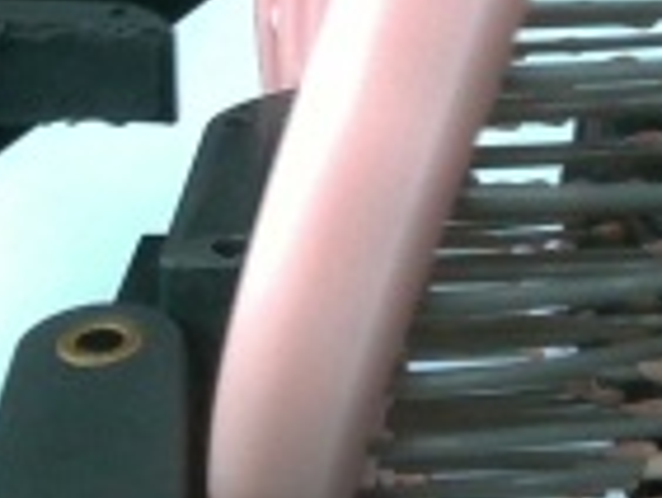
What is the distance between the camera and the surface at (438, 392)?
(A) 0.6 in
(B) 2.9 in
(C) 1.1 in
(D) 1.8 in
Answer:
B
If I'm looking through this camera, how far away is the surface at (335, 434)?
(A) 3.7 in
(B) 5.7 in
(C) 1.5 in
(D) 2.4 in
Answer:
D
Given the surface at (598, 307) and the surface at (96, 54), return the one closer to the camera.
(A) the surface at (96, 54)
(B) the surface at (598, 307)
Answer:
B
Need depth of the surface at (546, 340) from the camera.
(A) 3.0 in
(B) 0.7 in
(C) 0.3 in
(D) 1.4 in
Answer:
A
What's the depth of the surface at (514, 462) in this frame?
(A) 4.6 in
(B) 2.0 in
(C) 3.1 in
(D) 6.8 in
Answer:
C
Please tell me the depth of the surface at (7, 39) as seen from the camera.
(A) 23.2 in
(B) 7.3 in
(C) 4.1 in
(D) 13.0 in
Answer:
B
